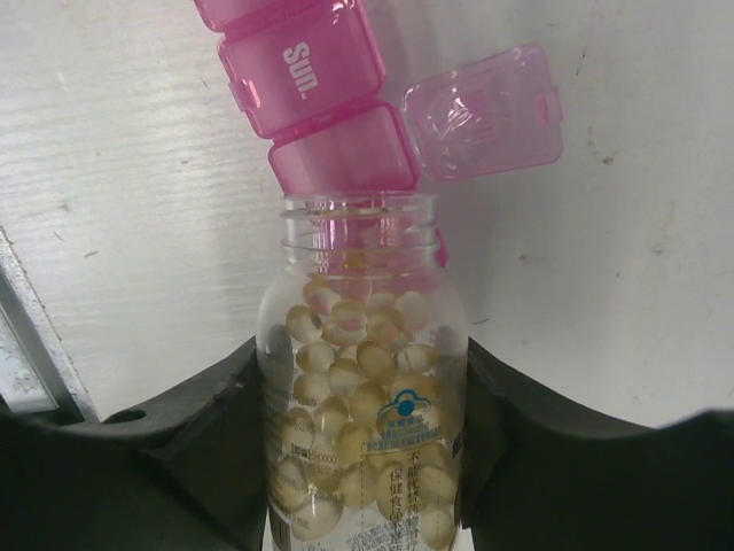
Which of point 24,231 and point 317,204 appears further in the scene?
point 24,231

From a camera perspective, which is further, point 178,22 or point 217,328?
point 217,328

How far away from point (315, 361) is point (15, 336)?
0.158 meters

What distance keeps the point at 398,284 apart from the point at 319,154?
0.054 metres

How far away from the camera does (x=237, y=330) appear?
17.4 cm

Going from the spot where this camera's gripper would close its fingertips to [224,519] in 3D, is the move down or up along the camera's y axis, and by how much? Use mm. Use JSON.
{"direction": "down", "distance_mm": 27}

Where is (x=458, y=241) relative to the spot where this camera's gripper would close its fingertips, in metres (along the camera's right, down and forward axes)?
(0.034, -0.031, 0.012)

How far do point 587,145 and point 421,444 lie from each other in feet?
0.376

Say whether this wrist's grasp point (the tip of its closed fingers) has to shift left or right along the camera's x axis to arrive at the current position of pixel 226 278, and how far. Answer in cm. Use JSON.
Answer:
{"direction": "left", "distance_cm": 5.1}

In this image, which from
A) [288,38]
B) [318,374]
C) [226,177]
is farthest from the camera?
[226,177]

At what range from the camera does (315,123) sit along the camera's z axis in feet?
0.400

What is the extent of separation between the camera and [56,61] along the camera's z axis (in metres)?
0.134

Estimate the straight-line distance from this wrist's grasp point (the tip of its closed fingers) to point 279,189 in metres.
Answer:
0.056

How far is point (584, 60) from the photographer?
13.7 centimetres

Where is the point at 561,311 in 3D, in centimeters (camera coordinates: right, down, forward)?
(7.5, 1.3, 17.4)

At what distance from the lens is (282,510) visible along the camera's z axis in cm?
9.8

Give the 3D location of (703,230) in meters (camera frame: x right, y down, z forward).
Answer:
(0.122, -0.018, 0.161)

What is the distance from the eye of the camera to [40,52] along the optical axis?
133mm

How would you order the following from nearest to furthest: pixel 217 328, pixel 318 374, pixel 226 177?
1. pixel 318 374
2. pixel 226 177
3. pixel 217 328

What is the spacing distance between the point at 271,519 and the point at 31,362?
14.3 cm

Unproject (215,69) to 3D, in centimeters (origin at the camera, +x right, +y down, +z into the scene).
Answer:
(-4.7, -6.4, 13.6)

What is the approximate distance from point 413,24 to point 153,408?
124 mm

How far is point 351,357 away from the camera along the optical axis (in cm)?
8.9

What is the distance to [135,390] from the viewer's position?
0.609 ft

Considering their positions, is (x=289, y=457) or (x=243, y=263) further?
(x=243, y=263)

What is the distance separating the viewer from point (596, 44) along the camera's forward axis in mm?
135

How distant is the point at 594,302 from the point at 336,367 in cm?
12.5
